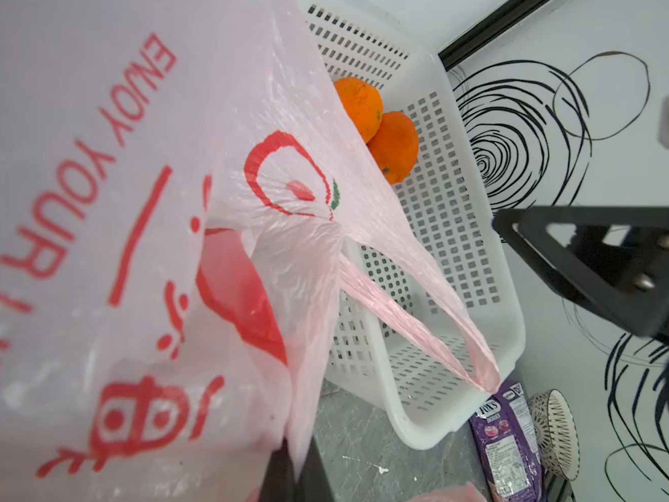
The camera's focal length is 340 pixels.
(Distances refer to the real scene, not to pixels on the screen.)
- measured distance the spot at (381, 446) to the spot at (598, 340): 18.6 inches
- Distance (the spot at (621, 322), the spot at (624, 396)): 21.5 inches
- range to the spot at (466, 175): 16.5 inches
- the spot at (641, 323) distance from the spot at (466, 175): 9.9 inches
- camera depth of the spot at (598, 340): 24.5 inches
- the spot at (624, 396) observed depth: 24.0 inches
